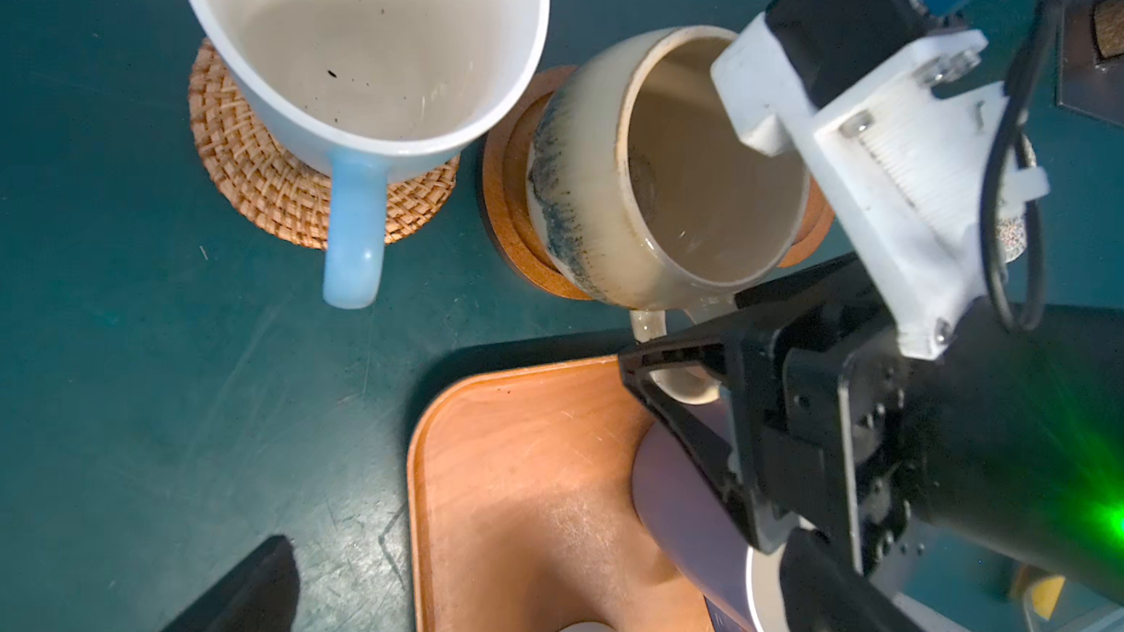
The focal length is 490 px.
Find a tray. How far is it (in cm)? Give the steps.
Pixel: (514, 472)
Edges: (554, 363), (569, 626)
Span in the image = √((569 - 554)² + (626 - 363)²) = 263 px
Real span ≈ 12.6 cm
Distance from the camera = focal length · real span / span in the image = 490 · 12.6 / 263 = 23.5 cm
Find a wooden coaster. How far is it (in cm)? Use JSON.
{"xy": [500, 202], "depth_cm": 22.3}
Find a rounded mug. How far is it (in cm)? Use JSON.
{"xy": [572, 213], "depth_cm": 16.4}
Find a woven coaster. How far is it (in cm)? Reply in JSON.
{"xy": [241, 170], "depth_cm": 18.9}
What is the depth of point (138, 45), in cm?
18.1
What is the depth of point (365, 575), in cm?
21.2
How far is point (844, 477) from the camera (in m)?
0.114
